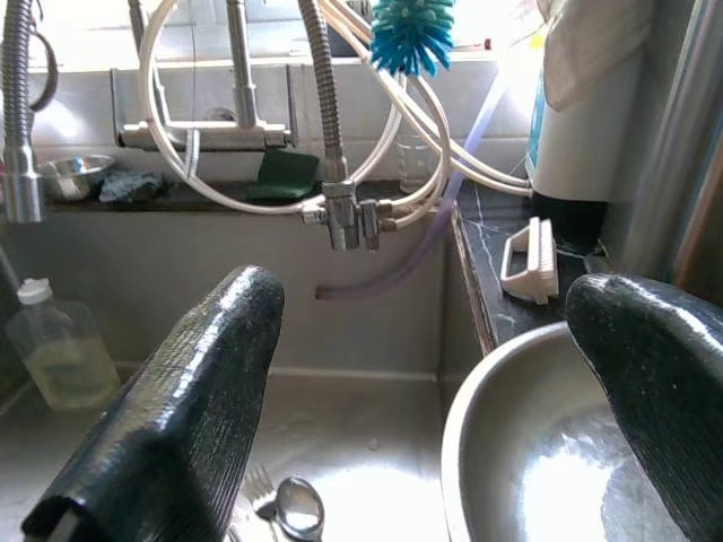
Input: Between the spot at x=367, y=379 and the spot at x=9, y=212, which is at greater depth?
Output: The spot at x=367, y=379 is further.
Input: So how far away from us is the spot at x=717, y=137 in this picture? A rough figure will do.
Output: That's 9 inches.
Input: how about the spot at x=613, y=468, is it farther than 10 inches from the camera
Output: No
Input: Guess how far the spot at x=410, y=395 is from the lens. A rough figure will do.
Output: The depth is 21 inches.
